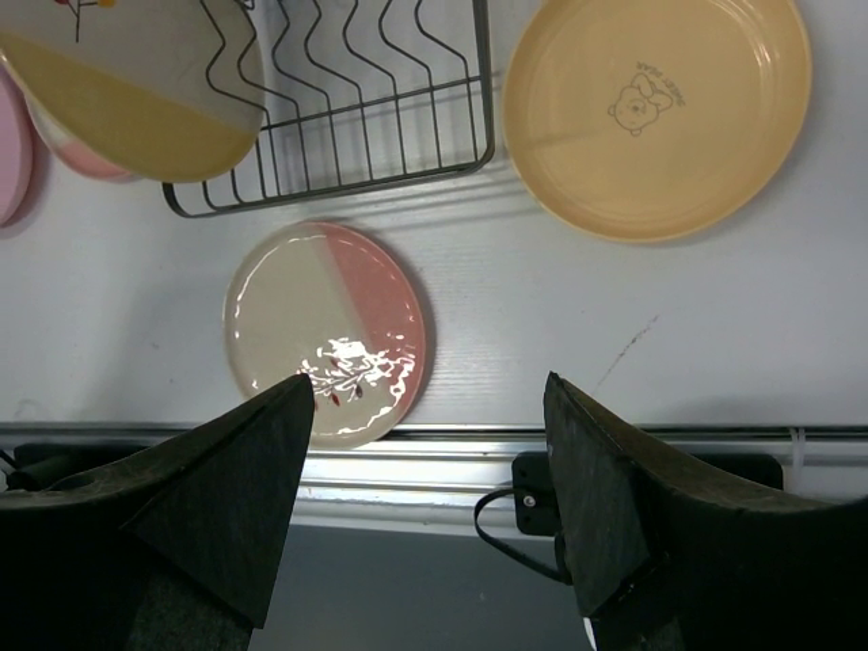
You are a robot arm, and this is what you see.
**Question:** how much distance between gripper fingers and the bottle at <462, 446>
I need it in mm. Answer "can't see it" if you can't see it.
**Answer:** can't see it

**Question:** Find an orange-yellow plate. Give the pixel, then the depth in mm. Answer "can't see it" if you can't see it.
**Answer:** <657, 109>, 383 millimetres

